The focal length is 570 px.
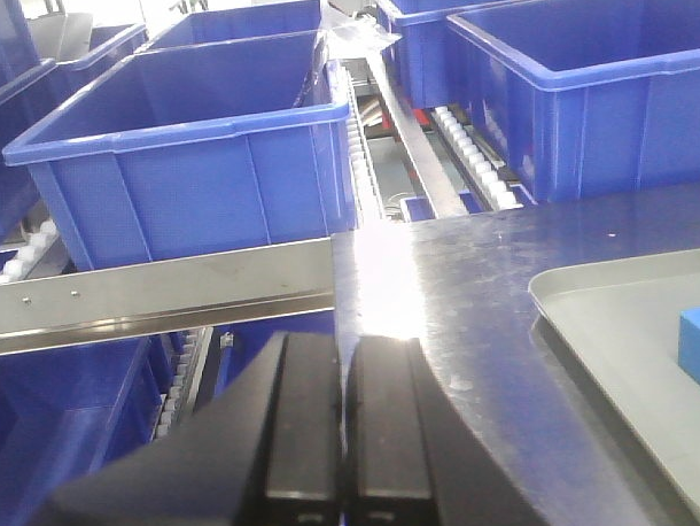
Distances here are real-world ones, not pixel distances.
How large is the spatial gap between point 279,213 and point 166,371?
802 mm

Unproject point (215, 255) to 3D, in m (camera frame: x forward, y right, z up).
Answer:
(0.623, -0.149, 0.008)

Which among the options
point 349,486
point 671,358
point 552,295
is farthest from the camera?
point 552,295

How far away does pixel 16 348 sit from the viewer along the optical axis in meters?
0.68

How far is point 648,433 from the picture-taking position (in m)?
0.30

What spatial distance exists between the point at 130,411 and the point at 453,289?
0.83 meters

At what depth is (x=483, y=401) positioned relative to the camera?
34.2 cm

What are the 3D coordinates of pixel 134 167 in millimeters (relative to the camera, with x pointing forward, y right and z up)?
(571, -220, 98)

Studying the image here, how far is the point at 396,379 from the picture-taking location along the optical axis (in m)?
0.10

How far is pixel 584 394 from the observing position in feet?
1.11

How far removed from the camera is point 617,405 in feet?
1.00

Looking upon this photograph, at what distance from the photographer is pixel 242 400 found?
0.301ft

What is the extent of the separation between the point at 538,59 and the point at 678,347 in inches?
30.52

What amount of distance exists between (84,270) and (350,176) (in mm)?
320

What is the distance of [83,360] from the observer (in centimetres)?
115.4

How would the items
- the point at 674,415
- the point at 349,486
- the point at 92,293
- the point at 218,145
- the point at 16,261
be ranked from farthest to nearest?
the point at 16,261 > the point at 92,293 > the point at 218,145 > the point at 674,415 > the point at 349,486

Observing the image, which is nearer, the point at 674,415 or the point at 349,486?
the point at 349,486

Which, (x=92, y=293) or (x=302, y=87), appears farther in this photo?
(x=302, y=87)

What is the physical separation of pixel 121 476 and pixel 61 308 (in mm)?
664

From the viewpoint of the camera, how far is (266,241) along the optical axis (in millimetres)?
633

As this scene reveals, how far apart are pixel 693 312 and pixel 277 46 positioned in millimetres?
810

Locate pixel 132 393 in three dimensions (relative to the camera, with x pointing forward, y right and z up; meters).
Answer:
(1.087, -0.416, -0.250)

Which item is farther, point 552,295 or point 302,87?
point 302,87
